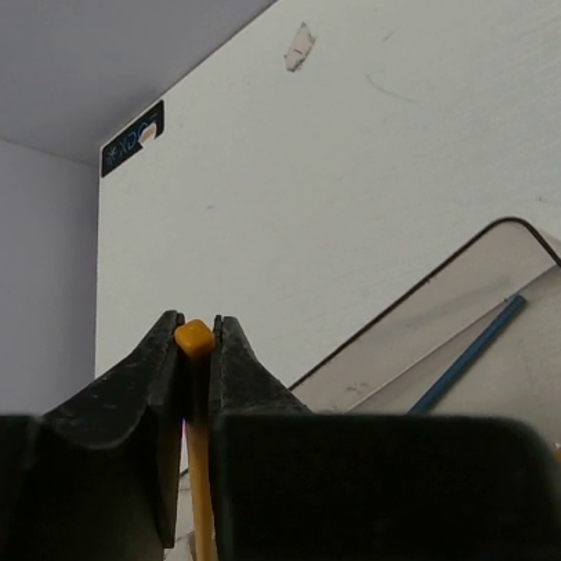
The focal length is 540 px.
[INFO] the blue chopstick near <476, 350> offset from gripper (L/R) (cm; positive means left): -11.4
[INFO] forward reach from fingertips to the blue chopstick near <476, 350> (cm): 3.8
